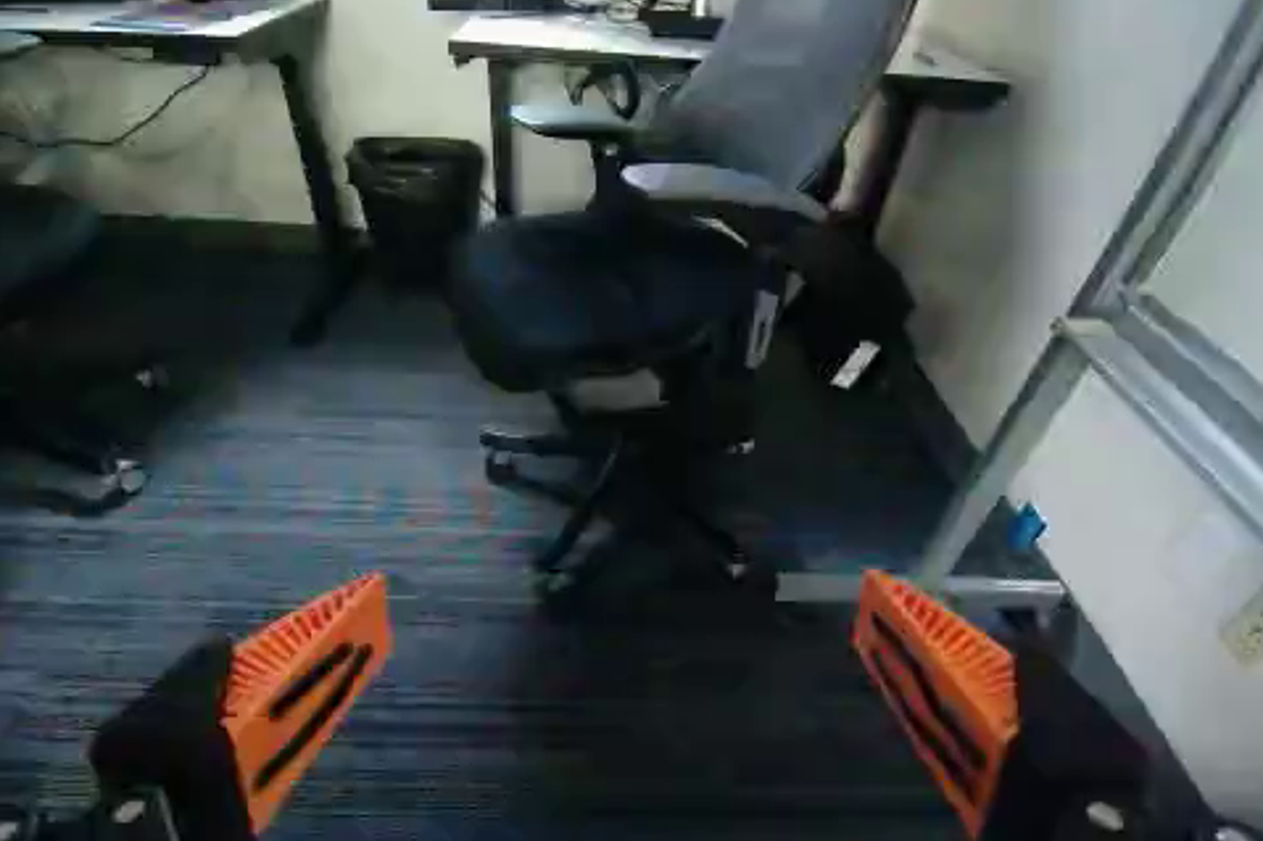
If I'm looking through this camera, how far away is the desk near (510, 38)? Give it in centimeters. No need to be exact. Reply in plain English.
In this image, the depth of the desk near (510, 38) is roughly 136 cm.

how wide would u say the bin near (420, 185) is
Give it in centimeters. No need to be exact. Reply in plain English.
In reality, the bin near (420, 185) is 33 cm wide.

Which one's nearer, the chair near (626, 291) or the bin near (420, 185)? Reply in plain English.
Comparing how far the chair near (626, 291) and the bin near (420, 185) are from the camera, the nearer is the chair.

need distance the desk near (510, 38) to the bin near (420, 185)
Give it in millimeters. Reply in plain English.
distance from the desk near (510, 38) to the bin near (420, 185) is roughly 558 mm

